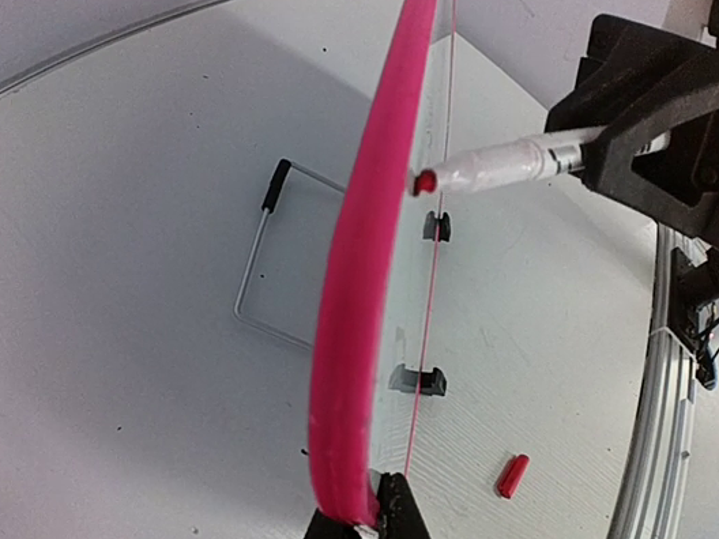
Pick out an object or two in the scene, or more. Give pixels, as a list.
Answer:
- wire stand (252, 260)

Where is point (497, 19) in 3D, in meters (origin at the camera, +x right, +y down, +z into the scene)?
(0.232, -0.420, 0.680)

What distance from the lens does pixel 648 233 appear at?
681 mm

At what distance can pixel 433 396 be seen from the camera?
364 mm

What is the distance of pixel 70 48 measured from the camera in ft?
1.261

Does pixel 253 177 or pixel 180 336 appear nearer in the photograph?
pixel 180 336

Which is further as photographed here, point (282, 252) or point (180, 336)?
point (282, 252)

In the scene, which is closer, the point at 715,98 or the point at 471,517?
the point at 715,98

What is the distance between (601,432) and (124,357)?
1.472 ft

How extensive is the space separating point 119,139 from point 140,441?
0.249m

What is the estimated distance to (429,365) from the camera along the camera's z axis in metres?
0.377

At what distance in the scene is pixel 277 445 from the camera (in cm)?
29.7

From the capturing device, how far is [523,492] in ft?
1.159

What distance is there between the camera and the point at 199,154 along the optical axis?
15.03 inches

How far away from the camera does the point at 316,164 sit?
43.2 centimetres

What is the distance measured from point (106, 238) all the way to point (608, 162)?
1.072 ft

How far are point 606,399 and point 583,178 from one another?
43.8cm

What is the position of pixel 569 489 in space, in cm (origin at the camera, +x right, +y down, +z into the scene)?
(19.6, 20.9, 37.3)
